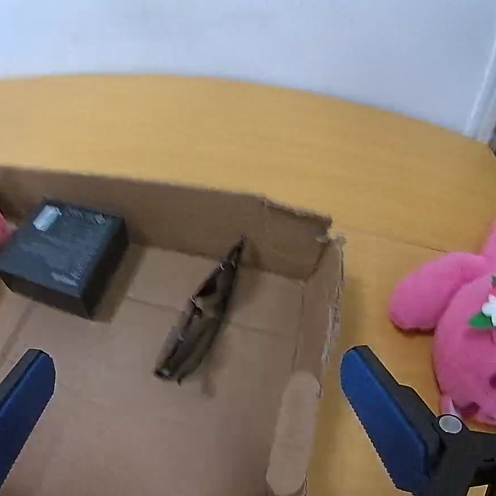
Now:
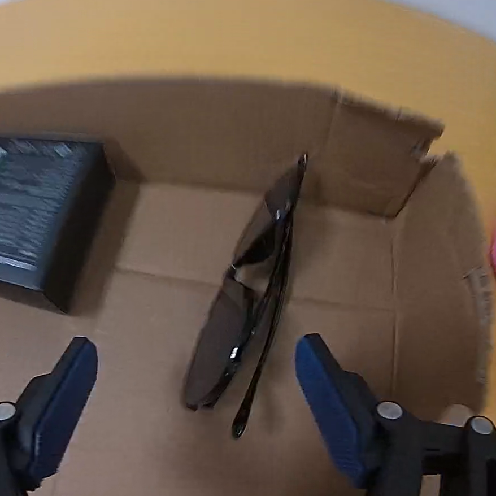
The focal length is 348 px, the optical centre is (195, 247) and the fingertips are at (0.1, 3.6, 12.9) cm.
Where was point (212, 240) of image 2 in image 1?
[186, 286]
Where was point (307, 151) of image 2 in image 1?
[245, 235]
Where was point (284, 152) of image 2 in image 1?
[233, 235]
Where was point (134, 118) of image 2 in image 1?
[144, 208]
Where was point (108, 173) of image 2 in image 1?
[126, 238]
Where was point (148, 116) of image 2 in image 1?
[152, 208]
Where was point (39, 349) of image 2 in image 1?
[69, 336]
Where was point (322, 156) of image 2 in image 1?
[258, 238]
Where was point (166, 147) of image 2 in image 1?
[162, 227]
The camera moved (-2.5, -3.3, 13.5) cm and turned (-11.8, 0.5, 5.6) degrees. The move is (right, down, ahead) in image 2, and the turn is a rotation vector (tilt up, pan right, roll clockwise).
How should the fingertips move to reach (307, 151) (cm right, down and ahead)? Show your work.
Same point in image 1: (245, 235)
Lens distortion: too large to triangulate
Estimated depth ≈ 13.8 cm
Right of the camera ≈ 4.7 cm
Down from the camera ≈ -4.1 cm
From the fingertips = (right, down, depth) - fingertips = (4.7, -4.1, 13.8) - (0.1, 3.6, 12.9) = (4.6, -7.7, 0.9) cm
Between the fingers? no
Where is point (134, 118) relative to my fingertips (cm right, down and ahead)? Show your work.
Same point in image 1: (144, 208)
Lens distortion: too large to triangulate
Estimated depth ≈ 14.1 cm
Right of the camera ≈ -2.6 cm
Down from the camera ≈ -5.6 cm
From the fingertips = (right, down, depth) - fingertips = (-2.6, -5.6, 14.1) - (0.1, 3.6, 12.9) = (-2.7, -9.2, 1.2) cm
Between the fingers? no
